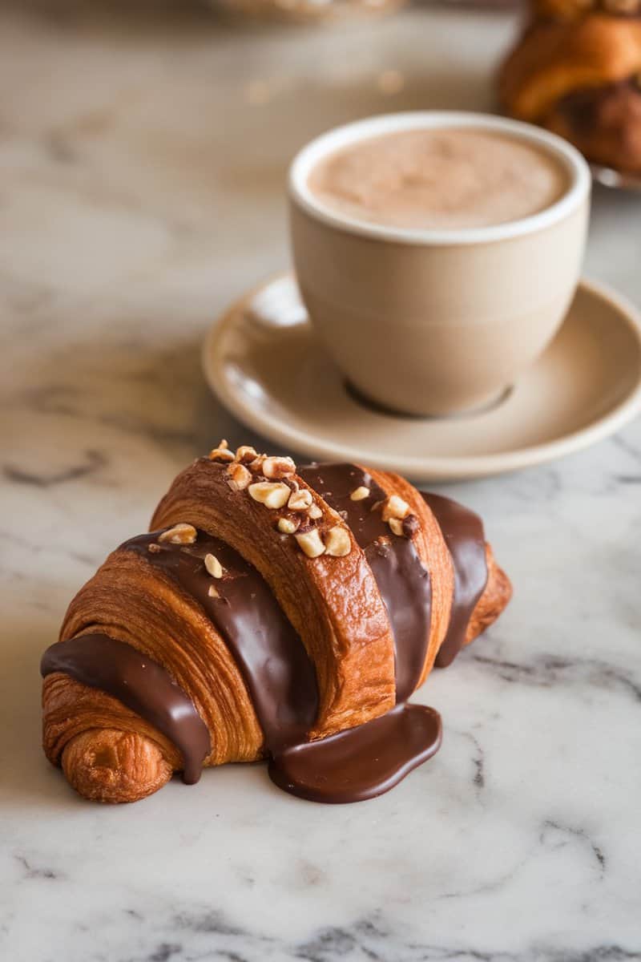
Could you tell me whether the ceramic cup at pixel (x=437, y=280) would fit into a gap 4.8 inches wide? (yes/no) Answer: Yes.
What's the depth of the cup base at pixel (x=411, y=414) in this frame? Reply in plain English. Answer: From where the picture was taken, the cup base at pixel (x=411, y=414) is about 23.5 inches away.
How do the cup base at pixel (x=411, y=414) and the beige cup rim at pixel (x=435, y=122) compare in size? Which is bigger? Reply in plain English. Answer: Size-wise, of the cup base at pixel (x=411, y=414) and the beige cup rim at pixel (x=435, y=122), the bigger one is the beige cup rim.
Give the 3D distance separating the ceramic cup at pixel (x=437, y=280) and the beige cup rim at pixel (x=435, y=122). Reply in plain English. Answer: A string stretched from the ceramic cup at pixel (x=437, y=280) to the beige cup rim at pixel (x=435, y=122) would measure 3.2 inches.
